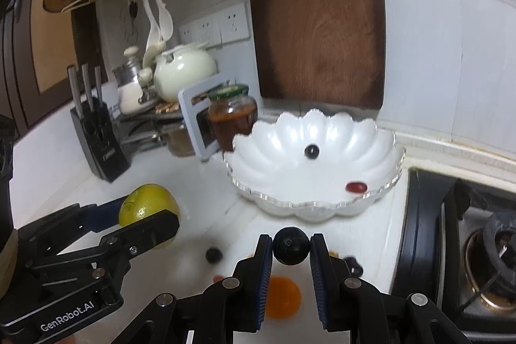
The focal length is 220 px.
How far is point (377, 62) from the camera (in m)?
0.32
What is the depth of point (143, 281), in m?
0.24
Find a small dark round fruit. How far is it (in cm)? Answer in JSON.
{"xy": [292, 245], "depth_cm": 11.7}
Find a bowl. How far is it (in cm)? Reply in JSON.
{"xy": [391, 156], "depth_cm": 33.3}
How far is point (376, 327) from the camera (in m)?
0.05
